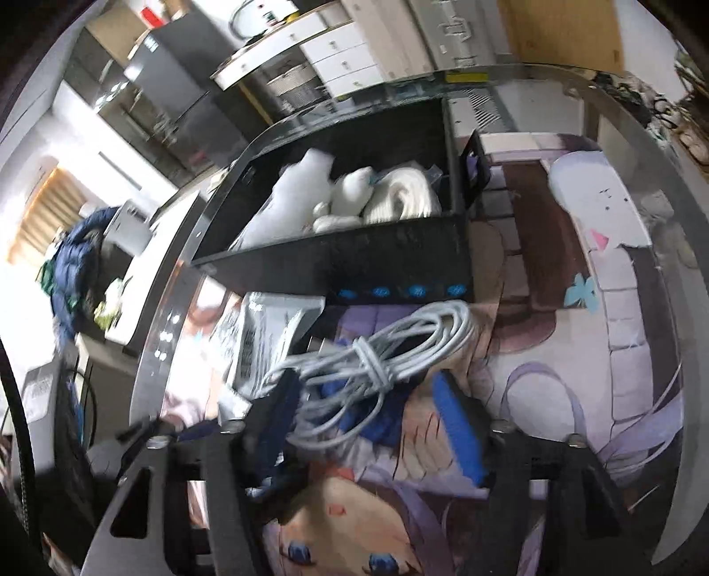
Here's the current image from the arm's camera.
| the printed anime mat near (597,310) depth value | 113 millimeters. |
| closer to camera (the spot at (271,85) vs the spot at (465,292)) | The spot at (465,292). |
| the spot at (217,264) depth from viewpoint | 150 millimeters. |
